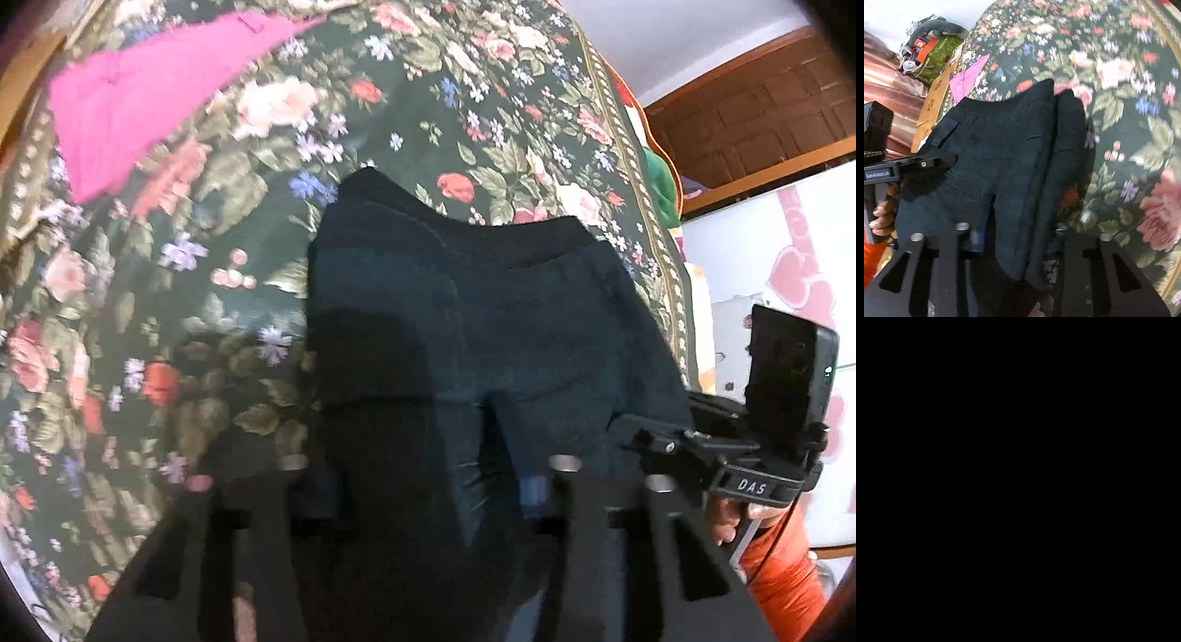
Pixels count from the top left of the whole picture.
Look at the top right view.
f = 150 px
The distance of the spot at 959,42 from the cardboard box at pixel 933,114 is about 1.27 m.
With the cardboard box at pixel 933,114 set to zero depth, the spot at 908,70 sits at 0.57 m.
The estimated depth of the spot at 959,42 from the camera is 1.21 m.
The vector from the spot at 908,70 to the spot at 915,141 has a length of 1.28 m.
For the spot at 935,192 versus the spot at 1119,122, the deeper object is the spot at 935,192.
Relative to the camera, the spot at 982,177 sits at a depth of 0.15 m.
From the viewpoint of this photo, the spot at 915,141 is 0.71 m away.
